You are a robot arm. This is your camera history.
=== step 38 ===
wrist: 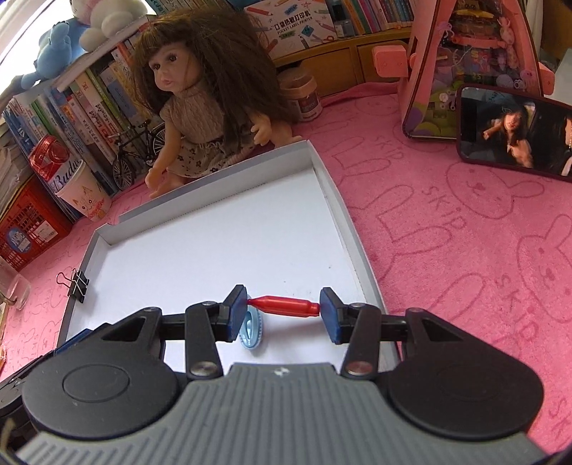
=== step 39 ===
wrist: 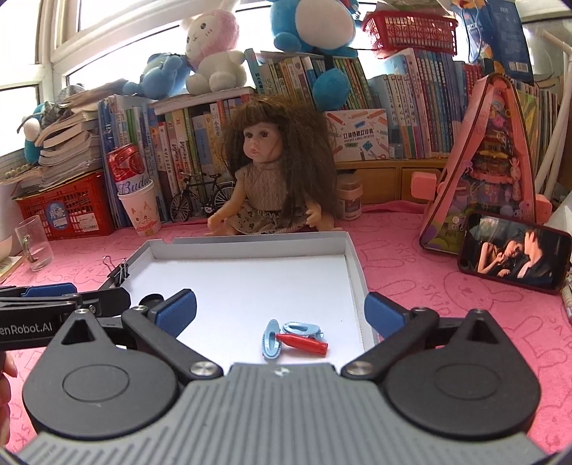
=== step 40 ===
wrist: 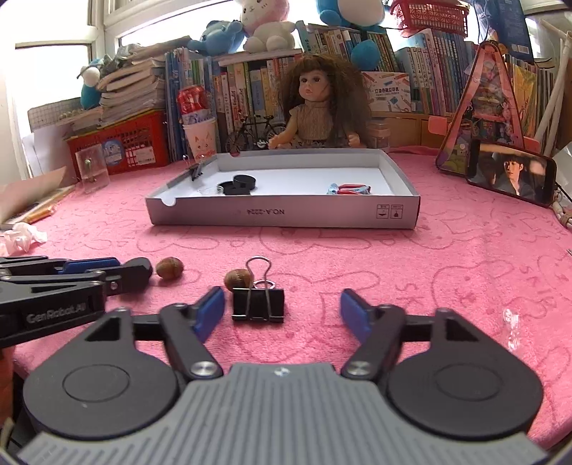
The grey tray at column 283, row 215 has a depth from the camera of 26.5 centimeters.
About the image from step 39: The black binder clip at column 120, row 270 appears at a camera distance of 30.3 centimeters.
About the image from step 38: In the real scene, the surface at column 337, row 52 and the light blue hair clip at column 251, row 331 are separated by 39.1 centimeters, point to point.
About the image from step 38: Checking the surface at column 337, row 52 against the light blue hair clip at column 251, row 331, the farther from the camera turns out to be the surface at column 337, row 52.
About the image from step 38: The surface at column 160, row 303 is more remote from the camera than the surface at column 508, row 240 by 7.1 centimeters.
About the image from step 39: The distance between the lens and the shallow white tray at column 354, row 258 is 29.7 centimeters.
